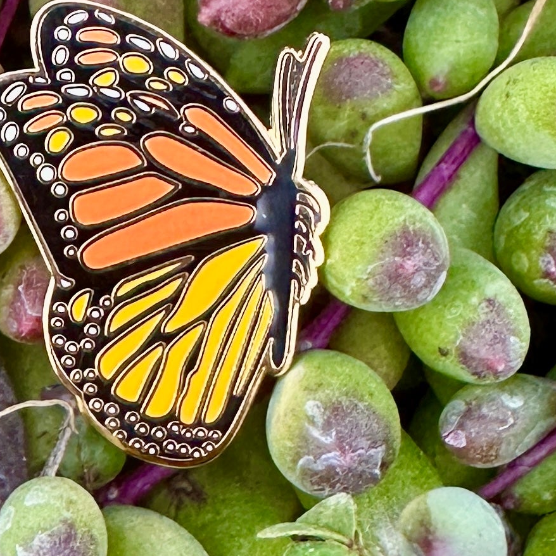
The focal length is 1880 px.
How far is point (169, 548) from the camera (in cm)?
12.9
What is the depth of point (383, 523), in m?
0.133
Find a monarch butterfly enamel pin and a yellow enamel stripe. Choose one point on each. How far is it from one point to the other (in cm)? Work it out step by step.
Monarch butterfly enamel pin: pixel (159, 222), depth ≈ 13.2 cm
Yellow enamel stripe: pixel (213, 350), depth ≈ 13.3 cm
Difference across the image ≈ 1.0 cm
Depth difference = 13.3 − 13.2 = 0.1 cm
Total distance = √(difference across the image² + depth difference²) = √(1.0² + 0.1²) = 1.0 cm
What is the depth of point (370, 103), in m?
0.137
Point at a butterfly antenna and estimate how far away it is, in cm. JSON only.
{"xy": [295, 96], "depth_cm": 13.3}
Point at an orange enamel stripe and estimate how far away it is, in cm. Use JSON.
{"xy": [163, 230], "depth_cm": 13.2}
